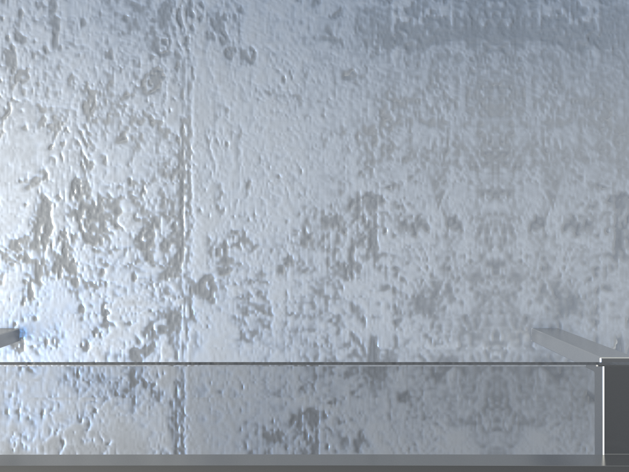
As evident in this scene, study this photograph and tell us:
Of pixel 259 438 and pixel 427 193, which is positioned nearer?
pixel 259 438

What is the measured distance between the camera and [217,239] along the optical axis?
64 cm

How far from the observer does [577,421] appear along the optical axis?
447 mm

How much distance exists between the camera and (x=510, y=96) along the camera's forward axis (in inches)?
25.1

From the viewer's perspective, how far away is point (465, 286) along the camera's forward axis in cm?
64

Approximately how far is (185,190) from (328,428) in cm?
33

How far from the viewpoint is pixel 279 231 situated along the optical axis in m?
0.64

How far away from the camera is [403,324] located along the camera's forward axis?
0.64 m

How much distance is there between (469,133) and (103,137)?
0.43m

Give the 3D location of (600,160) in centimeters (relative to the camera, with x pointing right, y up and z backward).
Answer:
(33, 9, -64)

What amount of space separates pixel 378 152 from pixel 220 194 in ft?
0.62

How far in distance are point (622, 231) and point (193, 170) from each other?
1.66 ft

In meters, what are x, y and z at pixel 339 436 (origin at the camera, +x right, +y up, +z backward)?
(0.02, -0.16, -0.45)

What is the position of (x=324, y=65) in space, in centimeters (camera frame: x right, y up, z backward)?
(1, 20, -64)

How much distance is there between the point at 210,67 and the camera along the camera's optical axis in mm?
637

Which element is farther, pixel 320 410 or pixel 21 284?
pixel 21 284

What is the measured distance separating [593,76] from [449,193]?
22 cm

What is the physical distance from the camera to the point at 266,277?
0.64 metres

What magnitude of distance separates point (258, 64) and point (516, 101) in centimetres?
30

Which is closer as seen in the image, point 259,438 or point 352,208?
point 259,438

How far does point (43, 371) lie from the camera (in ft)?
1.47
